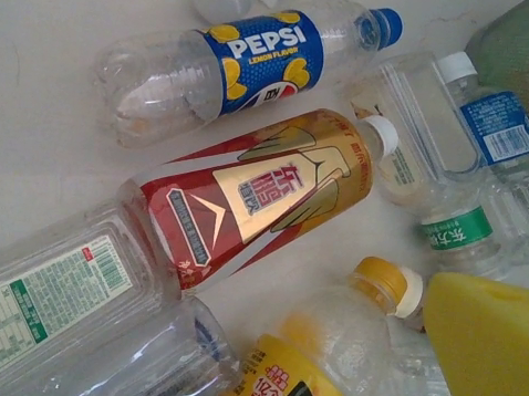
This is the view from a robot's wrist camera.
**Question:** Which is narrower in reality: the blue Pepsi label at (270, 56) or the green-printed label at (464, 229)?
**Answer:** green-printed label

**Question:** Does the blue Pepsi label at (270, 56) need to move down or up in the image so that it reaches the white-and-green printed label at (41, 303)?
**Answer:** down

**Question:** If someone dragged the white-and-green printed label at (41, 303) to the green-printed label at (464, 229), would that drag bring the object closer to the camera or farther from it?
**Answer:** farther

**Question:** To get to the green-printed label at (464, 229), must the white-and-green printed label at (41, 303) move right or left in the picture?
**Answer:** right

**Question:** Taking the blue Pepsi label at (270, 56) as the fixed target, in which direction, right or left, must the white-and-green printed label at (41, 303) travel within the frame?
**Answer:** right

